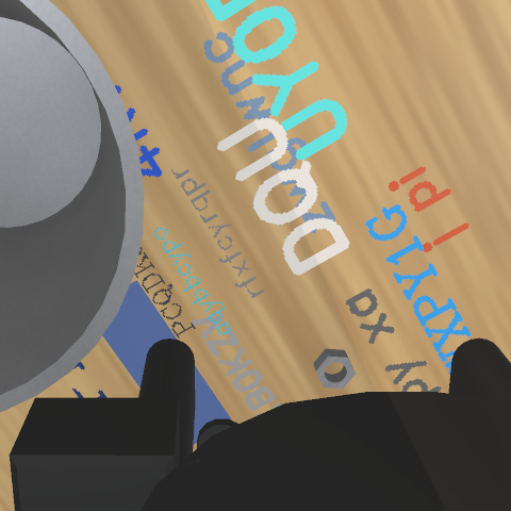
The spot at pixel (487,9) on the left side of the tool? (yes/no)
Answer: No
The nut, left or right of the fingertips, and how much?
Answer: Right: 1.6 cm
Relative to my gripper, is the spot at pixel (205,143) on the left or the right?
Answer: Left
Would a 5 cm advance of the TCP along its approach vector fall short of the nut? (yes/no)
Answer: Yes
